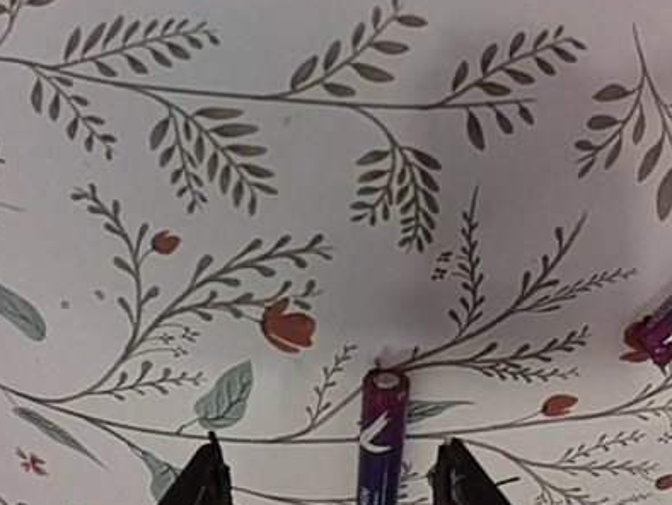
Counting only the direction the gripper points, the dark purple battery seen at (384,398) is ahead of the jaw tips by 0.8 inches.
With respect to the gripper tips, the lateral displacement of the dark purple battery seen at (384,398) is 0.5 inches right.
